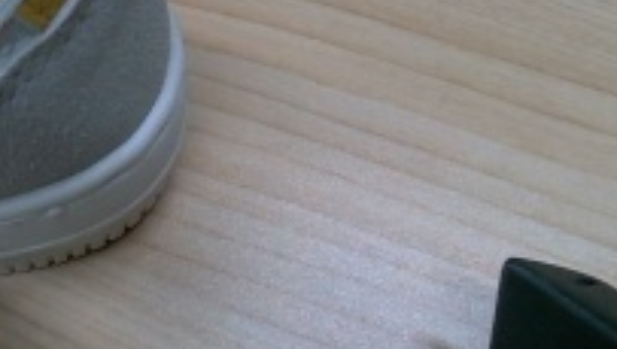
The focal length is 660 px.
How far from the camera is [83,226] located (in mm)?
100

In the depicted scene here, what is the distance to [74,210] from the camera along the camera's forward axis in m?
0.095

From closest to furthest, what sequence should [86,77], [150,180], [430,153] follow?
[86,77] → [150,180] → [430,153]

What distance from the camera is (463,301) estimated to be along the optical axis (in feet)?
0.385

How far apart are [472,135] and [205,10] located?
0.202 ft

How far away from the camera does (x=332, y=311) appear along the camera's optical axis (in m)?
0.112

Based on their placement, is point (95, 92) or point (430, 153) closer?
point (95, 92)

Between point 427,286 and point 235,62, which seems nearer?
point 427,286

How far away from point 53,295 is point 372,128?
0.069 meters

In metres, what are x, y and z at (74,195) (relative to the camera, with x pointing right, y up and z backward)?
(-0.034, -0.003, -0.092)

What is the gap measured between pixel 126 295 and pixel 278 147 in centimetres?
4.2

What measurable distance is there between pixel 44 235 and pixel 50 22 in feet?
0.126

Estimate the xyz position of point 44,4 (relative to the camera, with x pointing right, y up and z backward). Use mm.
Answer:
(-29, 19, -70)

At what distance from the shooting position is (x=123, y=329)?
0.104m

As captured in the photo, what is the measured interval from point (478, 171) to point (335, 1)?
0.165 ft

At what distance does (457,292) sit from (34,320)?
0.236ft

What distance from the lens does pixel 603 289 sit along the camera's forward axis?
84mm

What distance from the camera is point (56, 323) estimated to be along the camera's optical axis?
103 millimetres

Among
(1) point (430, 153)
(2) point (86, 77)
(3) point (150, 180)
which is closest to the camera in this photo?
(2) point (86, 77)

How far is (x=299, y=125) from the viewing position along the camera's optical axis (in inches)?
5.23

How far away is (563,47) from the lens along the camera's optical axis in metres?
0.155

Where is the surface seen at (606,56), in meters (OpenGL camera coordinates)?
(0.061, 0.024, -0.155)

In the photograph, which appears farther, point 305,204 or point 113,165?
point 305,204
